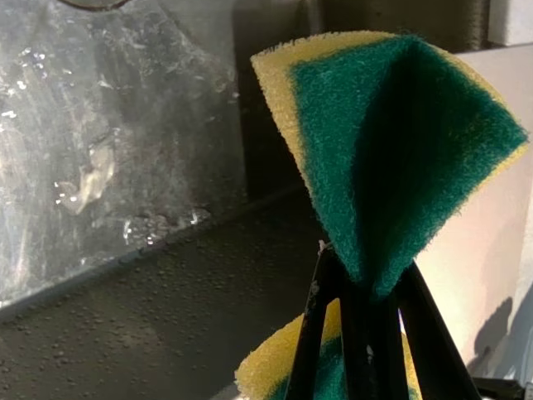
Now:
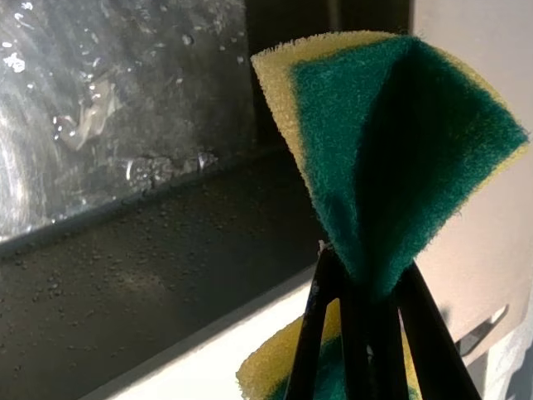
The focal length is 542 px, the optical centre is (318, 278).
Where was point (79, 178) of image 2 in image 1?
[78, 240]
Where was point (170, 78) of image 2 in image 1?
[167, 140]
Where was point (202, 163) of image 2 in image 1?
[195, 219]
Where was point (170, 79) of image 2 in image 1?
[167, 141]
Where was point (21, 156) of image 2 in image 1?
[22, 223]
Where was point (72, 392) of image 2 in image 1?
out of view
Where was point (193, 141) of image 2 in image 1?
[187, 198]
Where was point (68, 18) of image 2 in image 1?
[70, 90]
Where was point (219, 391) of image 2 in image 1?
out of view
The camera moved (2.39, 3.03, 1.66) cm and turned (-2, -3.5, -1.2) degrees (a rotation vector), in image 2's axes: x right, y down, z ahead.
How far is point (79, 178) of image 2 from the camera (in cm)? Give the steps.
Same point in image 1: (78, 240)
Lens distortion: small
Without the rotation = (78, 240) rotated by (2, 3.5, 1.2) degrees = (117, 218)
Parallax in y = 218 - 178 = 40 px
Pixels from centre = 218 - 278 = -60 px
Depth = (focal length × move down - pixels from centre × move ahead) / parallax = (542 × 3.03 - (-60) × 1.66) / 40 = (1642.26 - (-99.6)) / 40 = 1741.86 / 40 = 43.5 cm
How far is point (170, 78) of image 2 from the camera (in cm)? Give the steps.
Same point in image 1: (167, 140)
Lens distortion: small
Without the rotation = (167, 140) rotated by (2, 3.5, 1.2) degrees = (204, 119)
Parallax in y = 119 - 78 = 41 px
Pixels from centre = 119 - 278 = -159 px
Depth = (focal length × move down - pixels from centre × move ahead) / parallax = (542 × 3.03 - (-159) × 1.66) / 41 = (1642.26 - (-263.94)) / 41 = 1906.2 / 41 = 46.5 cm
